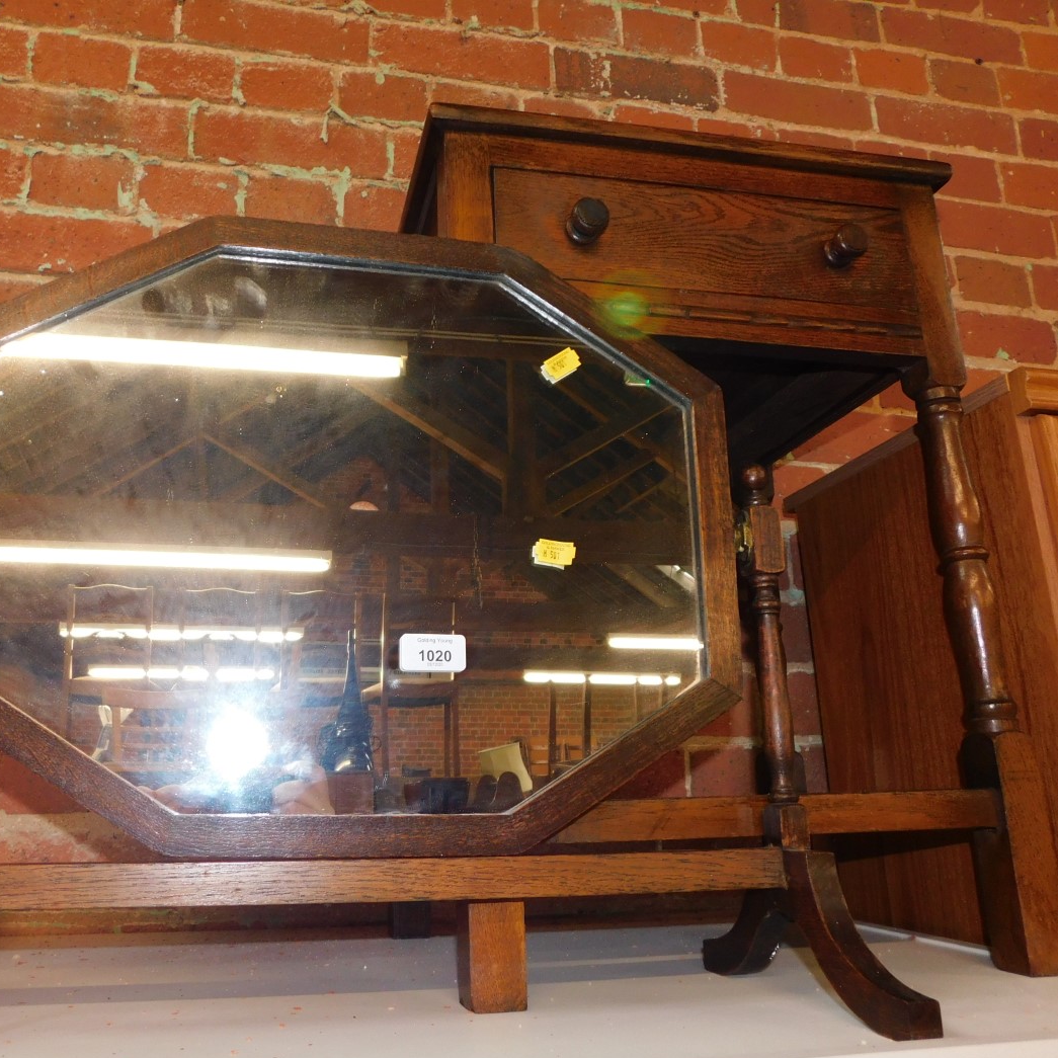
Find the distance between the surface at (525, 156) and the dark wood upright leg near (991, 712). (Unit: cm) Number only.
60.7
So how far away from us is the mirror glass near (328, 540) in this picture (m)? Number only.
0.901
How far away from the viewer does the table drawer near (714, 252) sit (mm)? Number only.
975
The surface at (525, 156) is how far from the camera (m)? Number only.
0.958
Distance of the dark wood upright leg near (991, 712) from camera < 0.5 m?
no
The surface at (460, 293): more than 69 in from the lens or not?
no
